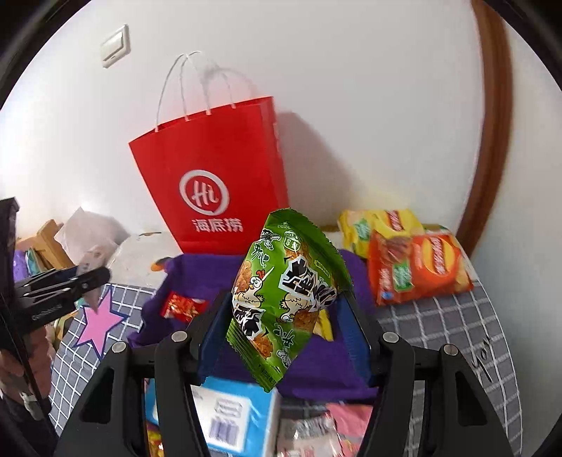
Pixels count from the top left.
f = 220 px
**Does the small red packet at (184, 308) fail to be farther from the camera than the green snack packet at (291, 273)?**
no

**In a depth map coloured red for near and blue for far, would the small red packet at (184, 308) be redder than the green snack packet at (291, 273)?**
no

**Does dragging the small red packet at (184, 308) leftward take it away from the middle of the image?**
yes

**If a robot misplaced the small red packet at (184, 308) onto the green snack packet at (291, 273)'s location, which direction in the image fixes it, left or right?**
left

